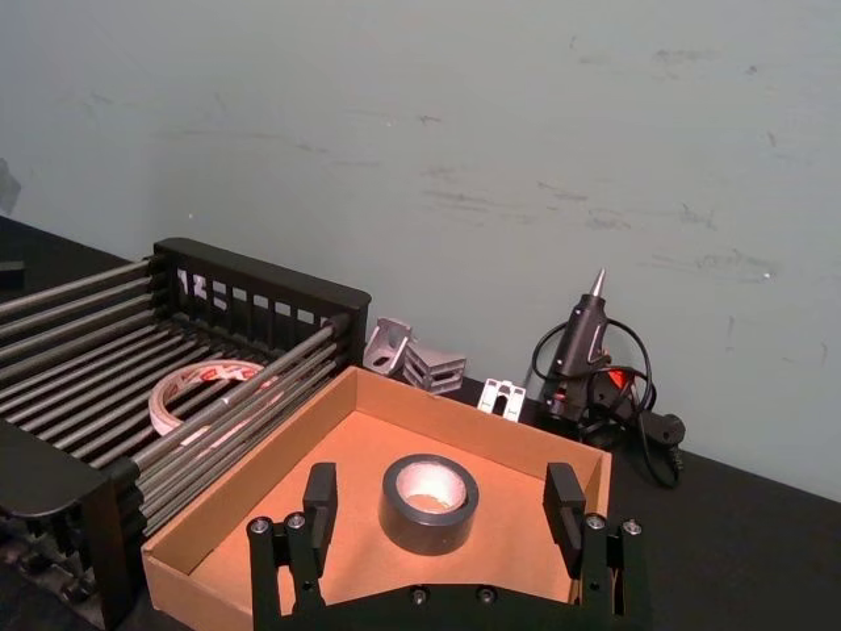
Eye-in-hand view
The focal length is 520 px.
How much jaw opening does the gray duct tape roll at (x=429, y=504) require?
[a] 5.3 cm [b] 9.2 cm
[a]
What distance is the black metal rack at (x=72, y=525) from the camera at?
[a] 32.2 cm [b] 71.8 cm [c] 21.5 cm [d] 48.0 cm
[c]
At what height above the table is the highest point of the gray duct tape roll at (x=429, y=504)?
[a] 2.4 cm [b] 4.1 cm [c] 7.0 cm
[a]
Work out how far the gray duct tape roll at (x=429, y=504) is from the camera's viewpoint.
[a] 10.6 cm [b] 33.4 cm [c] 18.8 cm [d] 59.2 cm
[b]
